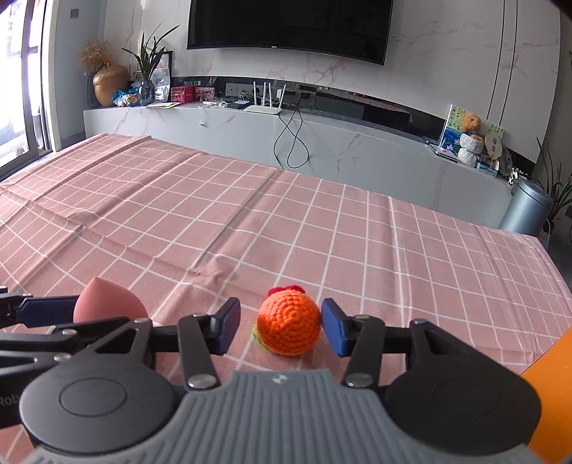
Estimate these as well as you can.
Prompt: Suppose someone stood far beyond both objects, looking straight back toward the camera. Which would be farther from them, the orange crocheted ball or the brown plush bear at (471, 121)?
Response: The orange crocheted ball

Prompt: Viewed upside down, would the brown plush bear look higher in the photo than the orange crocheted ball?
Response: No

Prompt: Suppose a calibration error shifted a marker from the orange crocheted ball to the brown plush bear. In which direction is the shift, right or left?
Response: Right

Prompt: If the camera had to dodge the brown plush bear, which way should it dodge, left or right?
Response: Left

